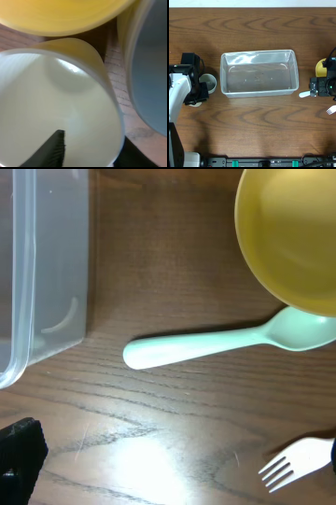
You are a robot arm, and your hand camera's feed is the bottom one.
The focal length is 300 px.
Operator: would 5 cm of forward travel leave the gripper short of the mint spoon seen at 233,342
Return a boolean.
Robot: True
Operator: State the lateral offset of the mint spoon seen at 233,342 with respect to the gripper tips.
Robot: Just about 3.4 cm to the right.
